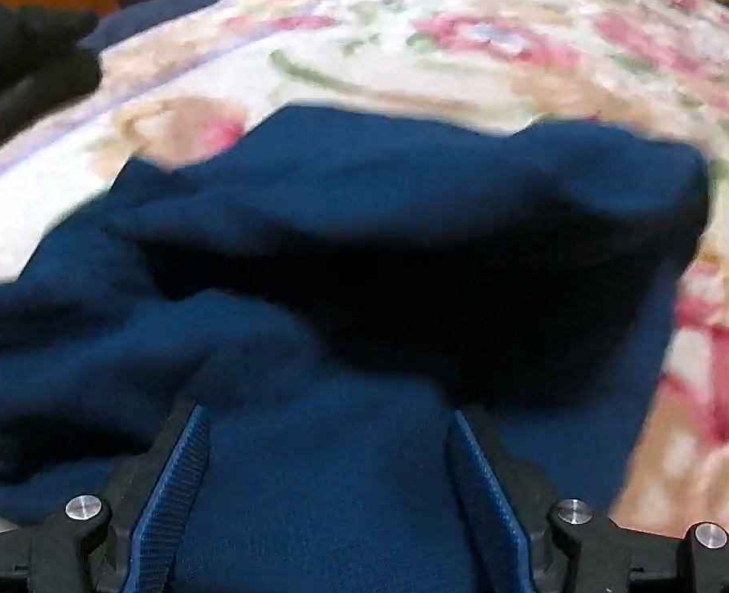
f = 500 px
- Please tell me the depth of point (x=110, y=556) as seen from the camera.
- roughly 2.5 in
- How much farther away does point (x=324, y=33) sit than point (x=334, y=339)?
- roughly 14.1 in
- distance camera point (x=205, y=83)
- roughly 16.0 in
